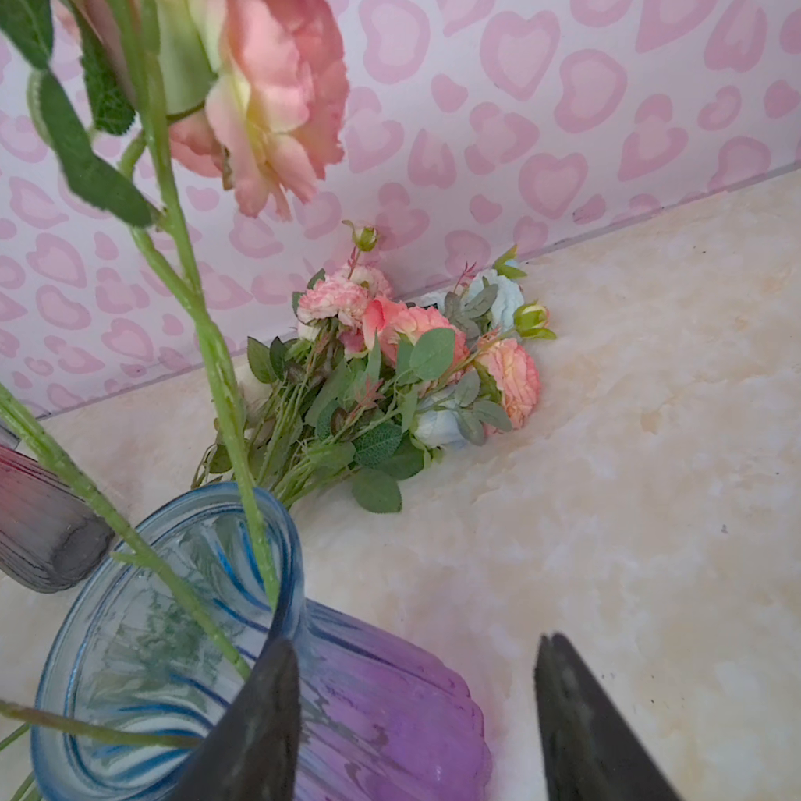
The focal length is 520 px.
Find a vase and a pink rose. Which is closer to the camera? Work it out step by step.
Vase: at (395, 756), depth ≈ 22.5 cm
Pink rose: at (505, 359), depth ≈ 41.6 cm
Comparison: 22.5 < 41.6
Answer: vase
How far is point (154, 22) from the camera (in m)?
0.114
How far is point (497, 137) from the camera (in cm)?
54.6
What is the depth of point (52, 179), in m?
0.600
